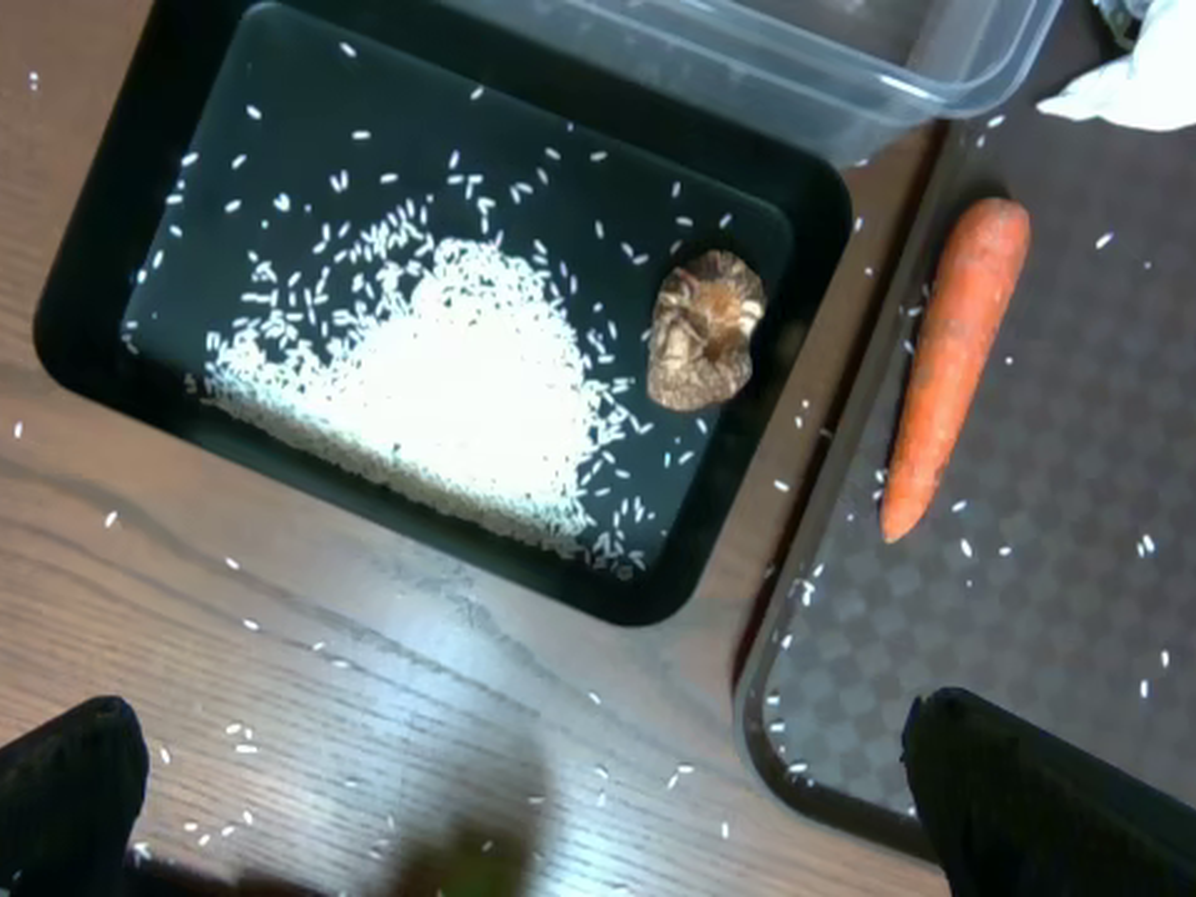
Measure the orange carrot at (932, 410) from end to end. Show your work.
Actual span ≈ 13.7 cm
Edge pixels: (889, 542), (1003, 199)
Span in the image = sqrt((1003 - 889)^2 + (542 - 199)^2) = 361 px
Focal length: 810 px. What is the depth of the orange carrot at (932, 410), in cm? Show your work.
Distance from the camera = focal length * actual span / span in the image = 810 * 13.7 / 361 = 30.7 cm
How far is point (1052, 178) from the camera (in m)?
0.322
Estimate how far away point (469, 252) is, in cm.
33.5
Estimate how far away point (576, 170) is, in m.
0.332
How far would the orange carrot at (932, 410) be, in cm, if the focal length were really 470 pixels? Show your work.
Distance from the camera = focal length * actual span / span in the image = 470 * 13.7 / 361 = 17.8 cm
